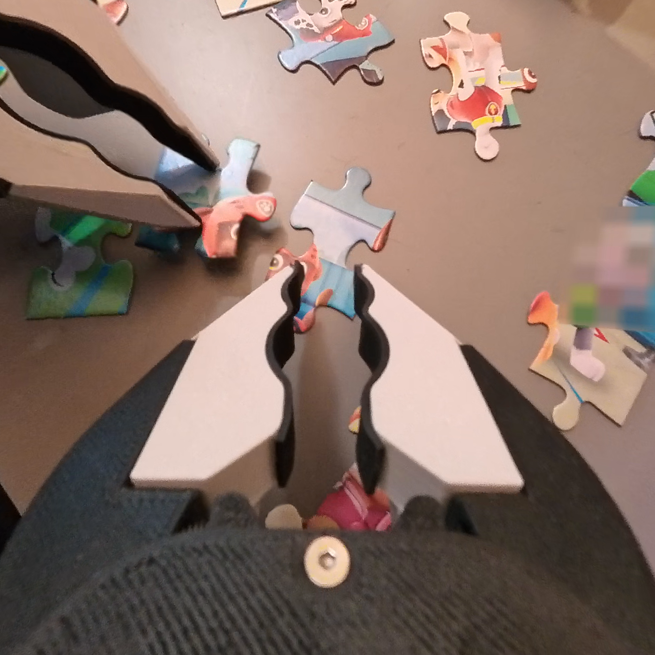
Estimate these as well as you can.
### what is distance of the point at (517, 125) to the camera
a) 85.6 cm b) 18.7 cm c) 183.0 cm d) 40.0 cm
b

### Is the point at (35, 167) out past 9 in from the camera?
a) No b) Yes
a

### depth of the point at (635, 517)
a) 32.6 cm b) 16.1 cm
b

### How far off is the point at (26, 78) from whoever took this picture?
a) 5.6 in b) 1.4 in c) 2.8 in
a

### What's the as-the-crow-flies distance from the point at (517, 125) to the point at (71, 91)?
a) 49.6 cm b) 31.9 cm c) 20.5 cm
c

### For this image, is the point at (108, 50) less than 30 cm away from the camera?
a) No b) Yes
b

